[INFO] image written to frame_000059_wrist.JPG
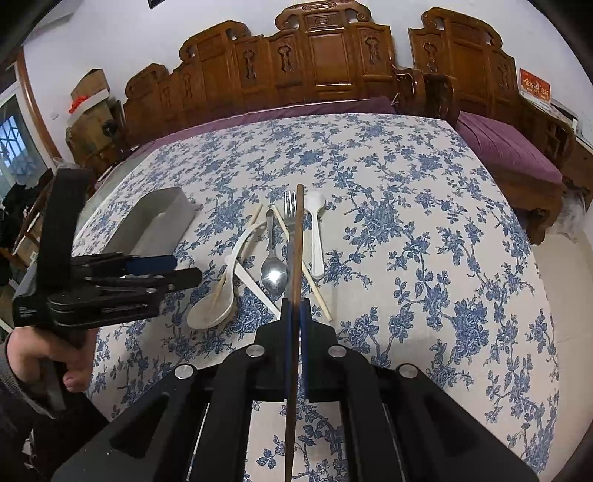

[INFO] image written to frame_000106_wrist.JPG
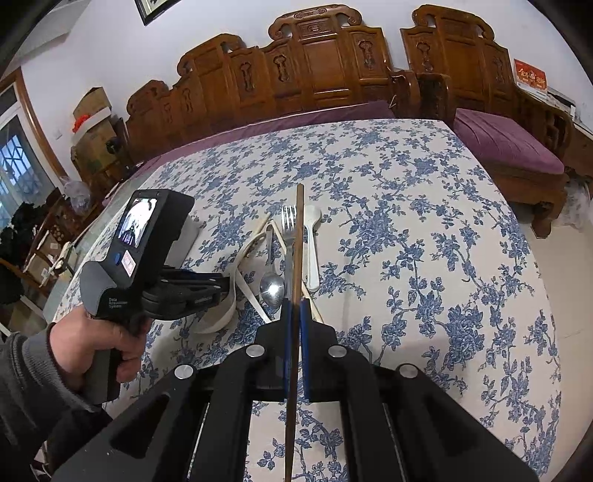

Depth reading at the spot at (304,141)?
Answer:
Depth: 21.3 inches.
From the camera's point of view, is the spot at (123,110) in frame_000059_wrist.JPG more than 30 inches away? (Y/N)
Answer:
Y
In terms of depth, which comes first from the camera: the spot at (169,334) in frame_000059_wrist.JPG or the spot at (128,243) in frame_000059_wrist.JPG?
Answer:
It looks like the spot at (169,334) in frame_000059_wrist.JPG is nearer.
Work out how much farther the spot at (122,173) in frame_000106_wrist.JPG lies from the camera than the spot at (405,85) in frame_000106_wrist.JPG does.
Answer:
About 37.7 inches further away.
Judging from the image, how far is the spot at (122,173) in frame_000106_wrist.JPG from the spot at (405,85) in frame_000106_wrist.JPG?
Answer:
Somewhere around 82.2 inches.
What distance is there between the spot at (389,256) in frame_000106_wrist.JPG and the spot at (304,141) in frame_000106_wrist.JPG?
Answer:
It comes to 16.3 inches.
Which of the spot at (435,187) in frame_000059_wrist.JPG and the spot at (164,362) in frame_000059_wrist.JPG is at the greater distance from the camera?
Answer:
My answer is the spot at (435,187) in frame_000059_wrist.JPG.
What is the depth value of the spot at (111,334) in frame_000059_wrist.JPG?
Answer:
Roughly 9.5 inches.
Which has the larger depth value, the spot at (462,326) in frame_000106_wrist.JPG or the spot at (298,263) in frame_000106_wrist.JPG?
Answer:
Farther: the spot at (462,326) in frame_000106_wrist.JPG
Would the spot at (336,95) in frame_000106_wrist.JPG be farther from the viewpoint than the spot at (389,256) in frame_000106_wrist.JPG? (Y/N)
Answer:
Y
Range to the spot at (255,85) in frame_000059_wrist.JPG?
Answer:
Maybe 42.1 inches.
